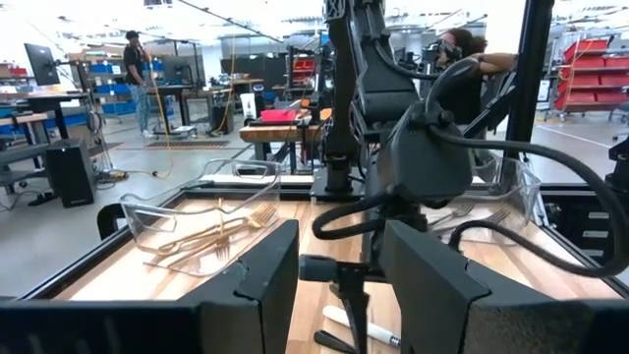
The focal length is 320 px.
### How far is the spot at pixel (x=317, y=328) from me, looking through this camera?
0.36 m

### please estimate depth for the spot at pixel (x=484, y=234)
0.55 m

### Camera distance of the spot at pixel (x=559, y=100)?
4.90 m

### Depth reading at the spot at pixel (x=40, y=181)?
3.63 m

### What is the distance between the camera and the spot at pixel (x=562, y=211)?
0.66 m

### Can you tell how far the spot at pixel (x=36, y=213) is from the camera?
2.95 m

